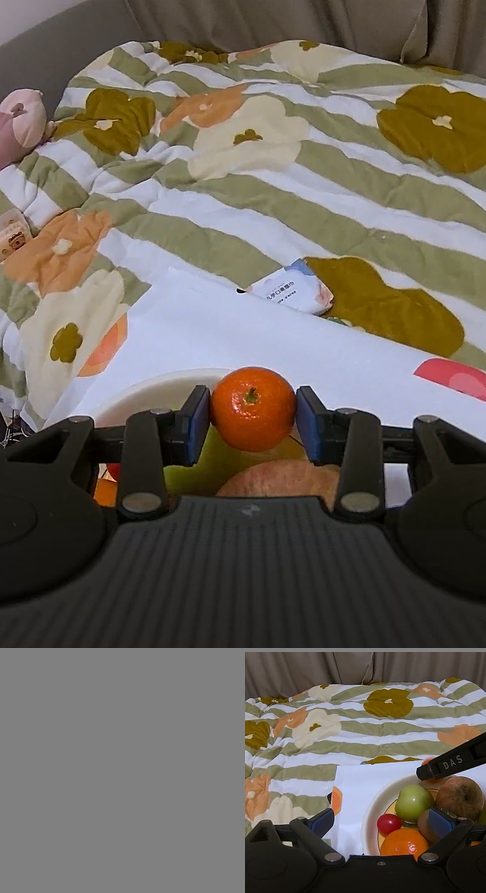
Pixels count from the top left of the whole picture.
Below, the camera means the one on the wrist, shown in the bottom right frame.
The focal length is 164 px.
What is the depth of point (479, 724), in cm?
67.7
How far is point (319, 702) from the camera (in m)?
0.925
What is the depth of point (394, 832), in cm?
18.3
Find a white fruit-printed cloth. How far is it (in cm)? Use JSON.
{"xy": [358, 778], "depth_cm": 30.3}
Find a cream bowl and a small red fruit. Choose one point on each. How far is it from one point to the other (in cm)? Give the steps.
Cream bowl: at (371, 809), depth ≈ 22.0 cm
Small red fruit: at (389, 824), depth ≈ 20.5 cm
Gap in the image plane ≈ 2.9 cm
Depth gap = 22.0 - 20.5 = 1.5 cm
Total distance = √(gap in the image plane² + depth gap²) = √(2.9² + 1.5²) = 3.3 cm
